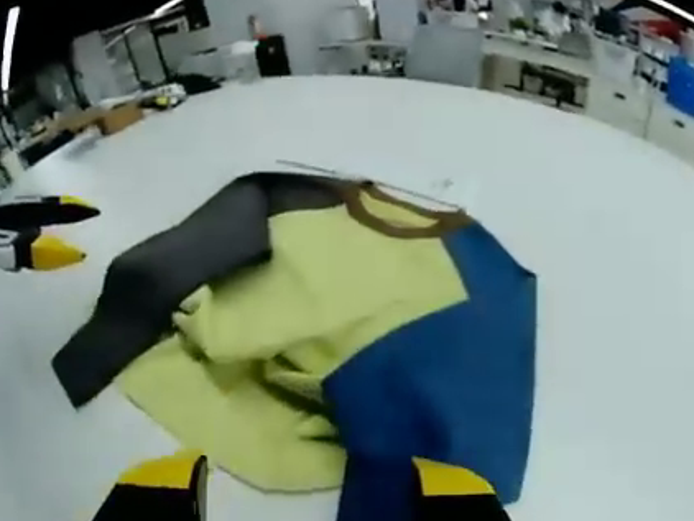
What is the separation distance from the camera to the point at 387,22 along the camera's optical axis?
1996mm

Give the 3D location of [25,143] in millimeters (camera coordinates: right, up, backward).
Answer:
(-4273, 1819, -3084)

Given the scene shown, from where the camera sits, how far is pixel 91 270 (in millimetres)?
354

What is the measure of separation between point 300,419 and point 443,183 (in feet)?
1.071

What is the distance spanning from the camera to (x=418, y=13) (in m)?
1.869

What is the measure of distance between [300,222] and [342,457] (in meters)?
0.245

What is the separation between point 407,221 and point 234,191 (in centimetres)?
19.3

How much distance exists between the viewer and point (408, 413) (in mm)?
161

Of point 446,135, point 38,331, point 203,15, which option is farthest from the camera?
point 203,15

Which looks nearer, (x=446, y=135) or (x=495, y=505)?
(x=495, y=505)

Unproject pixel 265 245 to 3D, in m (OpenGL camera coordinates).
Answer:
(-0.073, 0.014, -0.310)

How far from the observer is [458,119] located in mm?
613

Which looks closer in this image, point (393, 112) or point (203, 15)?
point (393, 112)

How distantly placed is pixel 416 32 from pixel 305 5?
51.63 inches

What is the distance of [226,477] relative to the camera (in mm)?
172

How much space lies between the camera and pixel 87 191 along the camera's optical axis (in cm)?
58.6

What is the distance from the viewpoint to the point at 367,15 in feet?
6.996

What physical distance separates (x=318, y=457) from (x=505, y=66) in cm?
433.4

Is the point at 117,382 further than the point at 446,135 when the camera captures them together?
No

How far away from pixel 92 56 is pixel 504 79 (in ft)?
19.103

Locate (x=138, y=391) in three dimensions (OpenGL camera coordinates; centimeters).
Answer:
(-15.7, -9.9, -21.8)

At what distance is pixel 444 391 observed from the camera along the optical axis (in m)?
0.172

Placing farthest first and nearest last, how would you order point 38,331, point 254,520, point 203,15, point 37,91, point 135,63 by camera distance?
point 135,63 → point 37,91 → point 203,15 → point 38,331 → point 254,520
